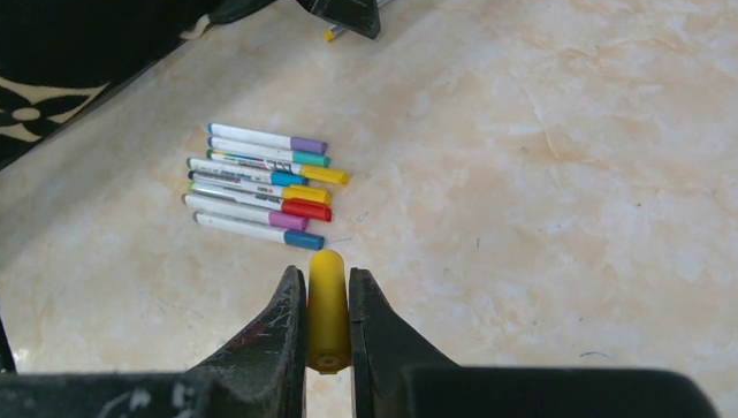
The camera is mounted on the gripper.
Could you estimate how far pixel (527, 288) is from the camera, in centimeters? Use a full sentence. Seen from the camera, pixel (527, 288) lies at a depth of 34.0 centimeters.
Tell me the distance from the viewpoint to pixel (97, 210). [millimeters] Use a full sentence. From the lens, pixel (97, 210) is about 465 millimeters away.
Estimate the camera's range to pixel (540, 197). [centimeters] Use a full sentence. Along the camera's viewing axis, pixel (540, 197) is 36.5 centimeters out.
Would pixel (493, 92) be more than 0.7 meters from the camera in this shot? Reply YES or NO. NO.
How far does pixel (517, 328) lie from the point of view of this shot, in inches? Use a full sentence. In this image, the depth of pixel (517, 328) is roughly 13.0 inches.
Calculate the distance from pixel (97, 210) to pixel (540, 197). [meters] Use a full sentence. Pixel (540, 197) lies at a distance from pixel (97, 210) of about 0.397 meters.
